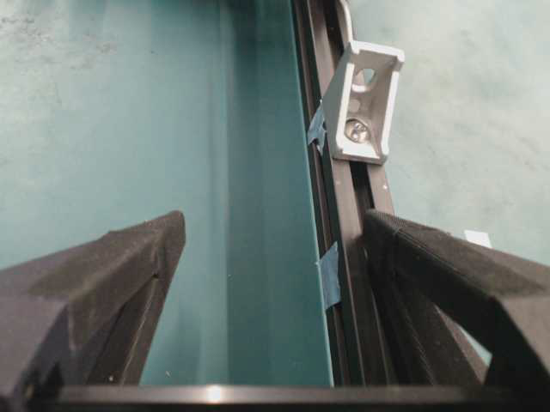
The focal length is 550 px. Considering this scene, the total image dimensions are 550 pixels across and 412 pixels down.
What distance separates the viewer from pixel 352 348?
0.14m

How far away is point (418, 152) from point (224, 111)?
0.09 m

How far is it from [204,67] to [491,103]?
154mm

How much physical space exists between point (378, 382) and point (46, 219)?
0.382ft

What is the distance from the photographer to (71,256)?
0.11 meters

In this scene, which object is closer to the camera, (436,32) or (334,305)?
(334,305)

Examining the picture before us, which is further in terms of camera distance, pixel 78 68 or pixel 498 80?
pixel 498 80

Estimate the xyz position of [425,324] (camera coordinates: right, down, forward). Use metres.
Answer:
(0.039, 0.030, 0.134)

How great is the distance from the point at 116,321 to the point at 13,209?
7.1 centimetres

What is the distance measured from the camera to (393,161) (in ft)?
0.79

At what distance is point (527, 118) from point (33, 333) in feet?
0.91

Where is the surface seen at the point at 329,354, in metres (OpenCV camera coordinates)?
(0.019, 0.045, 0.161)

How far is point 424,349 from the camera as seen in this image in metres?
0.13

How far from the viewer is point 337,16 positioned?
23.6cm

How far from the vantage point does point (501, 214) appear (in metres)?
0.24

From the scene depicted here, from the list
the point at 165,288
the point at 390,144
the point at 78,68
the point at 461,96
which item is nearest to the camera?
the point at 165,288

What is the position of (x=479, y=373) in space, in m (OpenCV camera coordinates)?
(0.048, 0.039, 0.124)

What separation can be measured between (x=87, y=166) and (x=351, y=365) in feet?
0.38

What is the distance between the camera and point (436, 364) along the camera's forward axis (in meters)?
0.13

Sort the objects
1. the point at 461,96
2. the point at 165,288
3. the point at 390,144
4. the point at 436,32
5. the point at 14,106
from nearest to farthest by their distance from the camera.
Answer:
the point at 165,288 < the point at 14,106 < the point at 390,144 < the point at 461,96 < the point at 436,32

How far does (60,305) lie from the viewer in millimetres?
89

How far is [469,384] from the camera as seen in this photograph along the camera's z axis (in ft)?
0.40

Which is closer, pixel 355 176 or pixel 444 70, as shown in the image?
pixel 355 176
